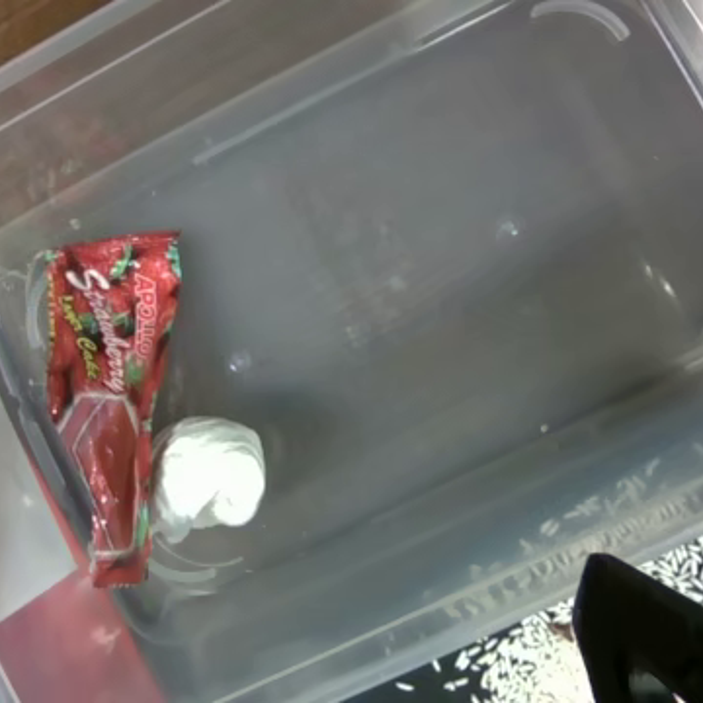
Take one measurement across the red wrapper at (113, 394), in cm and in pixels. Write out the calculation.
True size ≈ 13.5 cm
Opposite edges: (112, 239), (116, 585)
Size in the image = √((116 - 112)² + (585 - 239)²) = 346 px
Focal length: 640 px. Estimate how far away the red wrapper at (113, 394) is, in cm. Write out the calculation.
Distance from the camera = focal length × true size / size in the image = 640 × 13.5 / 346 = 25.0 cm
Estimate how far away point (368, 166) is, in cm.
26.3
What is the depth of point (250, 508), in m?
0.229
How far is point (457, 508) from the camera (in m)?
0.251
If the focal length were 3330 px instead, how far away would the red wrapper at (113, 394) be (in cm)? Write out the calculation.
Distance from the camera = focal length × true size / size in the image = 3330 × 13.5 / 346 = 129.9 cm
